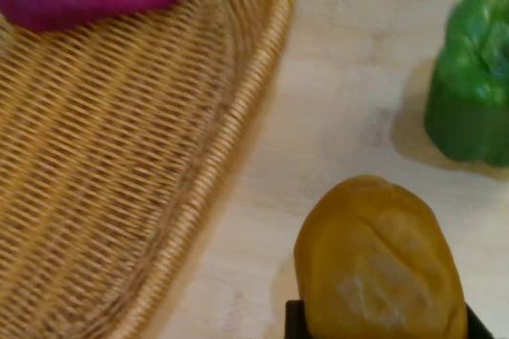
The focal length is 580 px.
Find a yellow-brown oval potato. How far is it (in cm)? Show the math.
Location: (382, 295)
Edges: (306, 320), (460, 283)
Size in pixels = sqrt((460 - 306)**2 + (320 - 283)**2) = 158 px
Actual size ~ 4.2 cm
Distance = focal length * actual size / size in pixels = 580 * 4.2 / 158 = 15.4 cm
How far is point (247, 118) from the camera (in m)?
0.271
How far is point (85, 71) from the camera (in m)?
0.362
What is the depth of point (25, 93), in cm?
36.7
